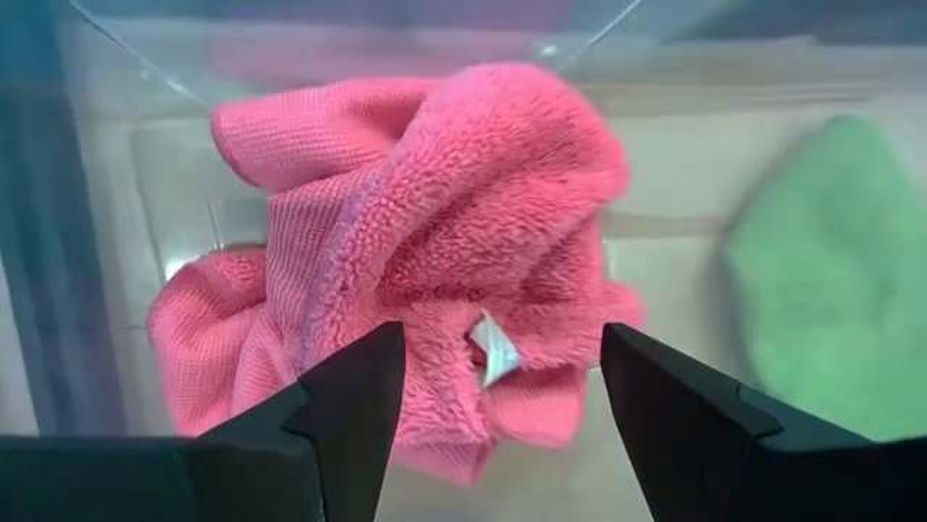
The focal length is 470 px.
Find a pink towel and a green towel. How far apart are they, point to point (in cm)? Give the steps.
Pink towel: at (442, 180), depth ≈ 12.3 cm
Green towel: at (826, 251), depth ≈ 23.8 cm
Gap across the image ≈ 19.1 cm
Depth gap = 23.8 − 12.3 = 11.5 cm
Distance = √(gap across the image² + depth gap²) = √(19.1² + 11.5²) = 22.3 cm
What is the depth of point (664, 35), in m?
0.211
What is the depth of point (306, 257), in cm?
14.3
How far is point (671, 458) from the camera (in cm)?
7.8
